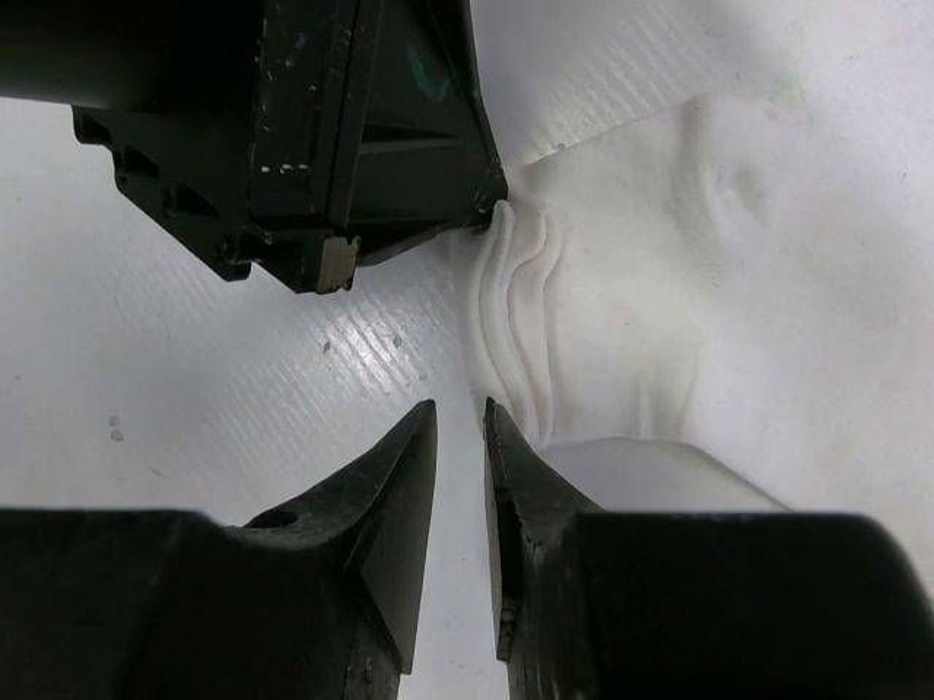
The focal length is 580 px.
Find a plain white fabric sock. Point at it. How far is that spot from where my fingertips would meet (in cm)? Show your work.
Where the fingertips would meet: at (458, 418), depth: about 14.9 cm
Plain white fabric sock: at (702, 277), depth: about 17.5 cm
Ahead = object depth - fingertip depth = 17.5 - 14.9 = 2.6 cm
Right of the fingertips: about 7.4 cm
Down from the fingertips: about -4.0 cm
Straight-line distance = sqrt(ahead^2 + right^2 + down^2) = sqrt(2.6^2 + 7.4^2 + (-4.0)^2) = 8.8 cm
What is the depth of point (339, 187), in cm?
8.9
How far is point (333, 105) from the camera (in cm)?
8.2
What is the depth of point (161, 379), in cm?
19.8
